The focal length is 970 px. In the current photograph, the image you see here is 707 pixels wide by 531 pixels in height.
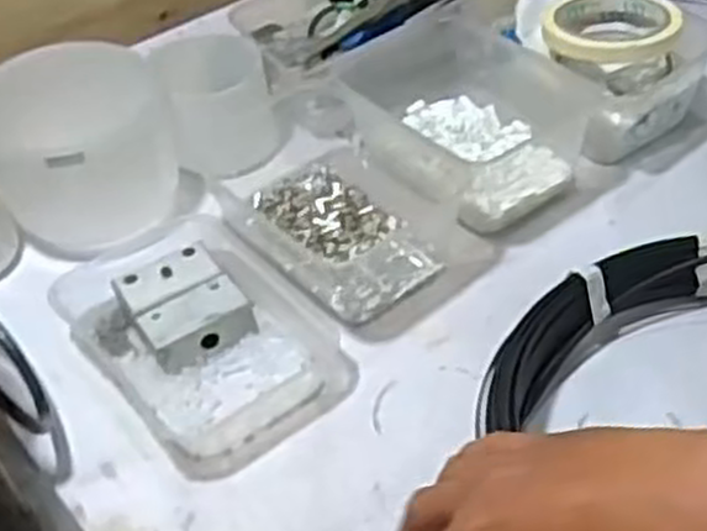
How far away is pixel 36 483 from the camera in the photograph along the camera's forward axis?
1.792ft

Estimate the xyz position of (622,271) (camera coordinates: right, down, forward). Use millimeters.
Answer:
(157, 3, 556)

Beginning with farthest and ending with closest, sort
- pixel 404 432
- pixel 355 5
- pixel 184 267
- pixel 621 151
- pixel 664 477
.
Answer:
pixel 355 5, pixel 621 151, pixel 184 267, pixel 404 432, pixel 664 477

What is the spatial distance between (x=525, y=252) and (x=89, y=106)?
1.010 feet

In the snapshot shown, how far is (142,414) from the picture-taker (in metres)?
0.581

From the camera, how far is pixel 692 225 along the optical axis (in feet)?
2.070

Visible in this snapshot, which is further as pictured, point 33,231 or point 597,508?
point 33,231

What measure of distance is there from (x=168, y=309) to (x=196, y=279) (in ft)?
0.086

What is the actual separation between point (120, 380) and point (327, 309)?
132 mm

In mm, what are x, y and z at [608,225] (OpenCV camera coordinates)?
(173, -27, 647)

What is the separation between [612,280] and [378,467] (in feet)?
0.566

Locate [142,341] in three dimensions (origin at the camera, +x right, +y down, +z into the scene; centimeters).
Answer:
(-12.9, 4.8, 61.6)

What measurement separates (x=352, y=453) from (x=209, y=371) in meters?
0.109

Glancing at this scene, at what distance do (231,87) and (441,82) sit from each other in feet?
0.538

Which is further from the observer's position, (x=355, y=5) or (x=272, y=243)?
(x=355, y=5)

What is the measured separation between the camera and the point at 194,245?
63.8 centimetres

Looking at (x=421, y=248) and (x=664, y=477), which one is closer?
(x=664, y=477)

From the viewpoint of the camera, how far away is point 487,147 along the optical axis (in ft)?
2.298

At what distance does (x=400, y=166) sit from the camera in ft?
2.359

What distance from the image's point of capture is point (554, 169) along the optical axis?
66.8 cm

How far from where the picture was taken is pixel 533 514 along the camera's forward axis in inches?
14.70

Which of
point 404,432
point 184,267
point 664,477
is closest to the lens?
point 664,477

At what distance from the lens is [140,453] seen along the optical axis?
22.29 inches
